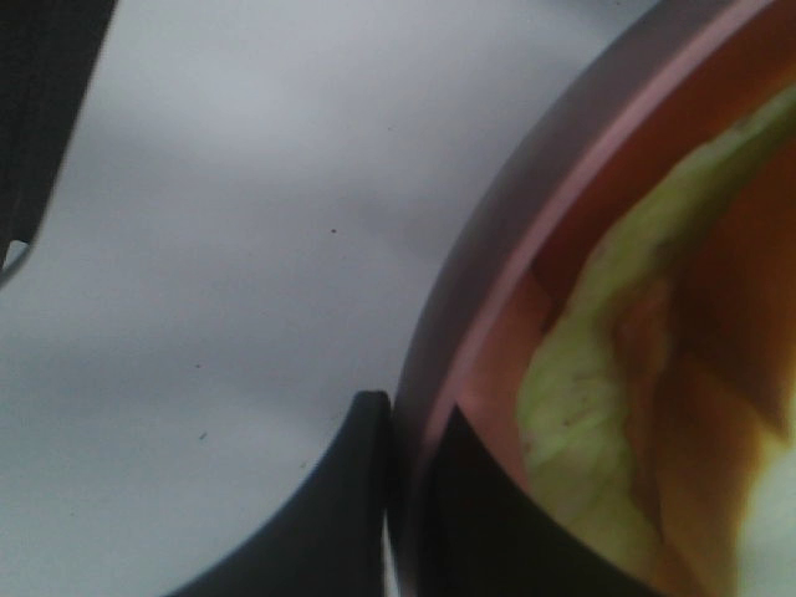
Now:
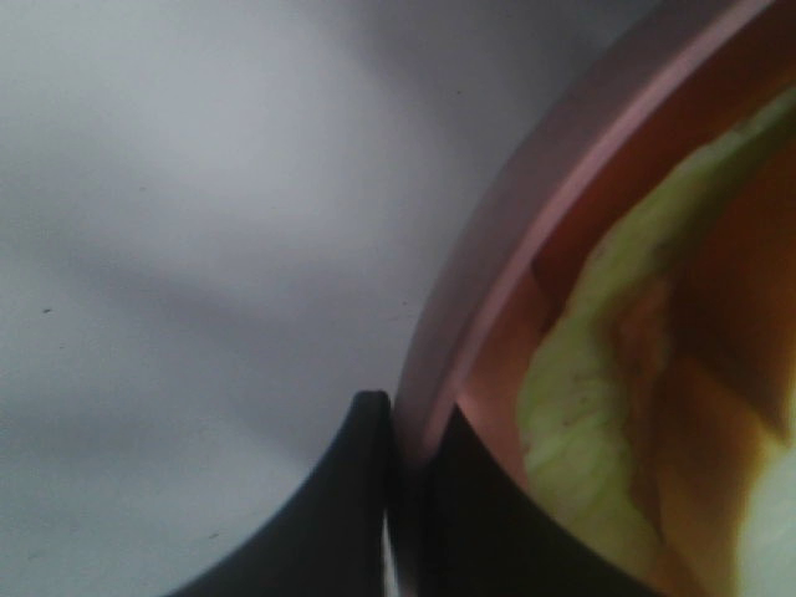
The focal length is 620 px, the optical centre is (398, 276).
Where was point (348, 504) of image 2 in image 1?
on the gripper
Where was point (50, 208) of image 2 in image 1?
[347, 152]
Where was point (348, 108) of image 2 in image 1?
[545, 33]
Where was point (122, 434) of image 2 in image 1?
[399, 320]
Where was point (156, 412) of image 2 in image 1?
[419, 301]
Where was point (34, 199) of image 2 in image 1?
[337, 147]
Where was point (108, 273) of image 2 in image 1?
[385, 196]
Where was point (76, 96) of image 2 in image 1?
[360, 64]
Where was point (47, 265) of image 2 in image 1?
[347, 196]
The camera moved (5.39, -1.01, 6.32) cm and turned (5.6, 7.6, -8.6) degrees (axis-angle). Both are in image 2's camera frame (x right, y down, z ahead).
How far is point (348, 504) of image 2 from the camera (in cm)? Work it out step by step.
Match in image 1: it moves with the camera, so can't triangulate
Depth by eye: about 7.8 cm
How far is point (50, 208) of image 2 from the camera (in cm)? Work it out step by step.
Match in image 1: (347, 152)
Lens distortion: small
Without the rotation = (347, 152) rotated by (-5.6, -7.6, 8.6) degrees = (279, 200)
Shift in x = 279 - 50 = 229 px
Pixels from centre = 279 - 398 = -119 px
Depth = (focal length * move right - pixels from centre * move ahead) / shift = (620 * 5.39 - (-119) * 6.32) / 229 = (3341.8 - (-752.08)) / 229 = 4093.88 / 229 = 17.9 cm
